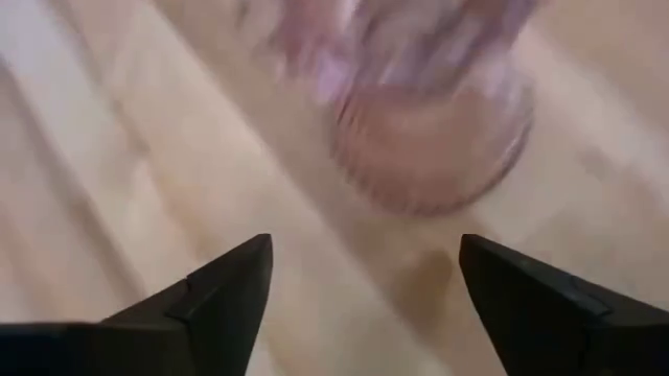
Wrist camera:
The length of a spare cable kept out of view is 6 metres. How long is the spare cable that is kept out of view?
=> The spare cable is 6 metres long.
In terms of distance to the camera, which is greater: the point at [497, 56] or the point at [498, 250]? Format: JSON
=> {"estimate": "point at [497, 56]"}
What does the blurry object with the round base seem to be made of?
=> It seems to be made of see-through glass or plastic.
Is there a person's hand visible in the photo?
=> No, there is no person's hand in view.
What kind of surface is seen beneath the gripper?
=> A light wooden surface
Compare the point at [293, 36] with the point at [648, 272]: which one is closer to the camera? Format: JSON
=> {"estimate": "point at [648, 272]"}
